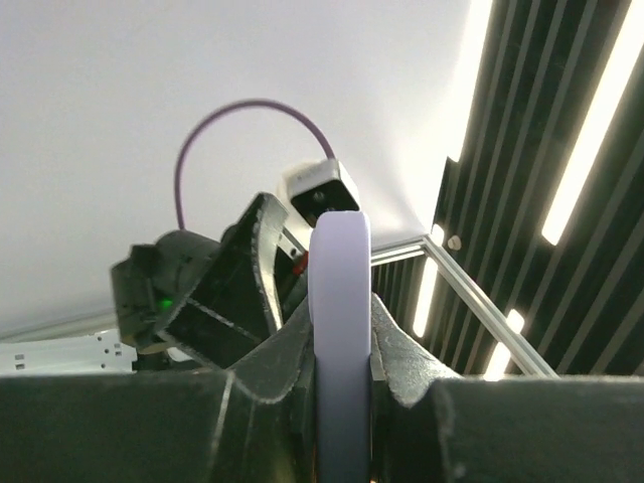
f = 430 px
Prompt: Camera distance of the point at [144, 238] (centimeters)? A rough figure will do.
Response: ~79 cm

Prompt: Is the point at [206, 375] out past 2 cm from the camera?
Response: yes

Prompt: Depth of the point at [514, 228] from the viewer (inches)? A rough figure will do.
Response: ~95 in

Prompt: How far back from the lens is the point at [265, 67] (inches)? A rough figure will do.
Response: ~26 in

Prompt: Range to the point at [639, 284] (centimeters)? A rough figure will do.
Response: ~180 cm

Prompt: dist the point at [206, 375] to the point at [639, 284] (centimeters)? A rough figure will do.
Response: ~226 cm

